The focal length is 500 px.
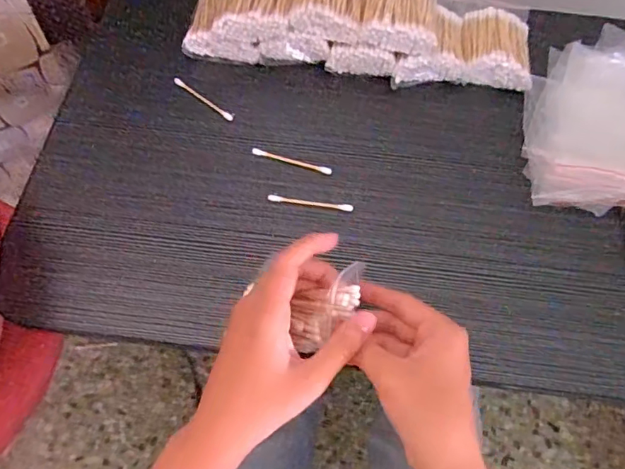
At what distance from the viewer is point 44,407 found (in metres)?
0.82

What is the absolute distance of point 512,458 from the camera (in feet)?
2.49

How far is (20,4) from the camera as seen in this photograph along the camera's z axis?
554 mm

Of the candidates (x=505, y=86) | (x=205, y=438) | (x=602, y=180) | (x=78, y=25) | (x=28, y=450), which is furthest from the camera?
(x=28, y=450)

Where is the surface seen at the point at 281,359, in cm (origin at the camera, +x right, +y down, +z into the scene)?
(-1.8, 7.5, 29.5)

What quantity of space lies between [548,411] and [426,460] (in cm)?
64.0

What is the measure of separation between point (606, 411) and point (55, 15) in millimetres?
944

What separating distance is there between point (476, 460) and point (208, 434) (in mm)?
152

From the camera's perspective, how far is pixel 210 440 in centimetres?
28.4

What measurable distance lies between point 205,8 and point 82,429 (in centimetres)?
66.6

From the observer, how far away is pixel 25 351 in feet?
1.40

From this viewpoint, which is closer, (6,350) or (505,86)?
(6,350)

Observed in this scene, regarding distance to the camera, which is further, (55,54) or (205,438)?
(55,54)

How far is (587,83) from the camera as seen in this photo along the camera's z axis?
0.44 meters

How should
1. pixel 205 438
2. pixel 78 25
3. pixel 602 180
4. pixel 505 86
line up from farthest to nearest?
1. pixel 78 25
2. pixel 505 86
3. pixel 602 180
4. pixel 205 438

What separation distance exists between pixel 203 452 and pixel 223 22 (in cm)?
35.2

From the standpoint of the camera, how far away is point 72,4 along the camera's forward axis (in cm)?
59.9

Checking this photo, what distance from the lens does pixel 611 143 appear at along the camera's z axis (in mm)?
422

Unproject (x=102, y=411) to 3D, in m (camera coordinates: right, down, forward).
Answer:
(-0.340, 0.290, 0.818)

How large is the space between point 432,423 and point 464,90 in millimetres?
327

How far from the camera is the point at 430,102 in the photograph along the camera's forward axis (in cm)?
48.2

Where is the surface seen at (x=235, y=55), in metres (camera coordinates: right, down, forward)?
(-0.070, -0.165, 0.489)
